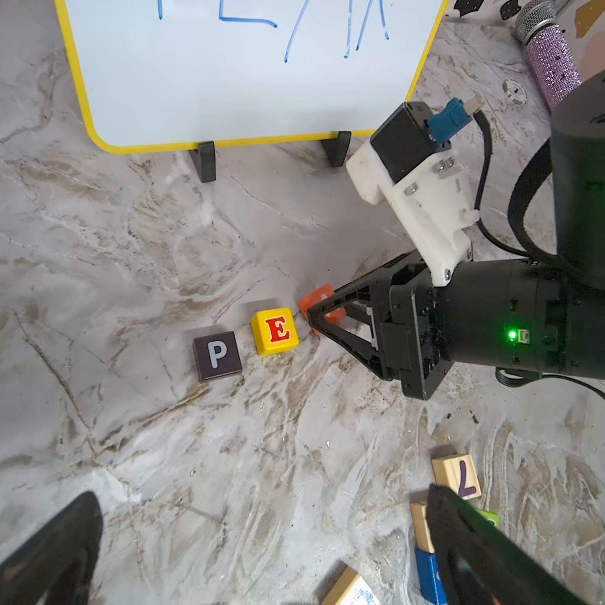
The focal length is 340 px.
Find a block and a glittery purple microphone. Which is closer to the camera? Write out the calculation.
Block: pixel (275, 330), depth ≈ 25.6 cm
Glittery purple microphone: pixel (540, 36), depth ≈ 49.9 cm
Depths: 25.6 < 49.9
Closer to the camera: block
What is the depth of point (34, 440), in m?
0.209
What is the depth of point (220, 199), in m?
0.298
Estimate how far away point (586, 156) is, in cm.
11.1
